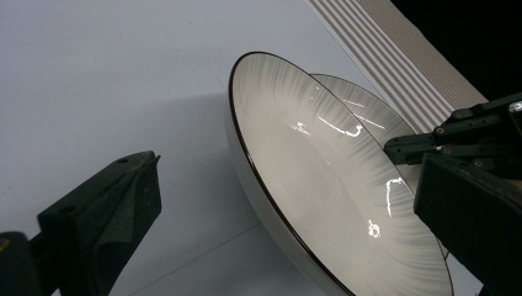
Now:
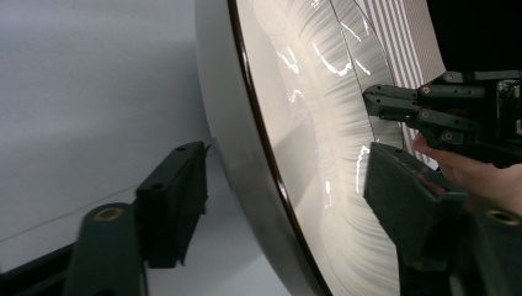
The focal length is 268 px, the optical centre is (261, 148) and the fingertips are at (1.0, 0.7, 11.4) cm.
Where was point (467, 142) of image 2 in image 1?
[499, 164]
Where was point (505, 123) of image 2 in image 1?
out of view
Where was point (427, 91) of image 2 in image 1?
[442, 131]
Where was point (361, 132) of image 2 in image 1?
[391, 180]
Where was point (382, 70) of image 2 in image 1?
[398, 125]
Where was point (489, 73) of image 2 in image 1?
[496, 101]
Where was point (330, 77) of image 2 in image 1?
[349, 142]
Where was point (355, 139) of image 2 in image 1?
[386, 188]
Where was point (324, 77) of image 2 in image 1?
[344, 143]
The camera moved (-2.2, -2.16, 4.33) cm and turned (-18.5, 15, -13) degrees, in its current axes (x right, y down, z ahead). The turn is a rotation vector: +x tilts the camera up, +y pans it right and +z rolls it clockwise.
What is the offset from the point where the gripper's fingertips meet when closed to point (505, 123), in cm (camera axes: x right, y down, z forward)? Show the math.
In image 1: out of view, so can't triangulate
Estimated depth: about 18.5 cm
Right of the camera: about 17.0 cm
Down from the camera: about -1.7 cm
Offset = (right, down, depth) - fingertips = (17.0, -1.7, 18.5) - (1.0, 0.7, 11.4) = (16.0, -2.4, 7.1) cm
Between the fingers? no
